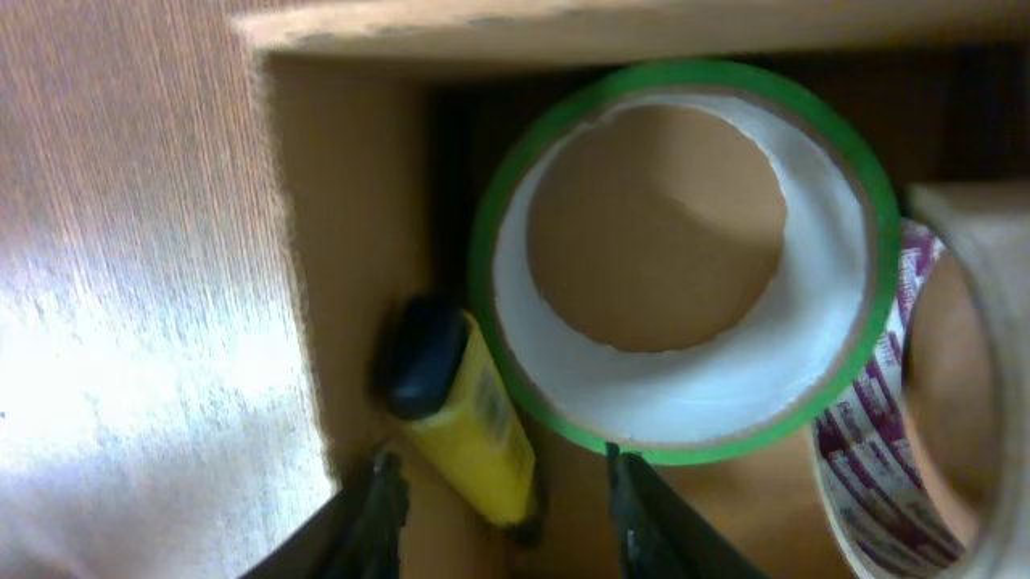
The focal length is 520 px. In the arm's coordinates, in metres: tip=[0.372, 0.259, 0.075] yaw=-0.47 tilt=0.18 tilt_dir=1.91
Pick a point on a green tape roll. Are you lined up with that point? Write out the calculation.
Green tape roll: at (745, 81)
Spot straight below the gripper: (530, 383)
Gap right in the image ≈ 0.047 m
Gap up in the image ≈ 0.072 m
Image right, in the arm's axes = (cos(yaw), sin(yaw)) = (cos(-0.47), sin(-0.47)) = (0.892, -0.453)
Image up, in the arm's axes = (-sin(yaw), cos(yaw)) = (0.453, 0.892)
Move = gap right · image right + gap up · image up = 0.047 · (0.892, -0.453) + 0.072 · (0.453, 0.892) = (0.075, 0.043) m
Target = tip + move = (0.372, 0.259) + (0.075, 0.043) = (0.447, 0.302) m
Distance to move = √(0.075² + 0.043²) = 0.086 m
Lined up (within 0.02 m)? 0.086 ≥ 0.02, so no
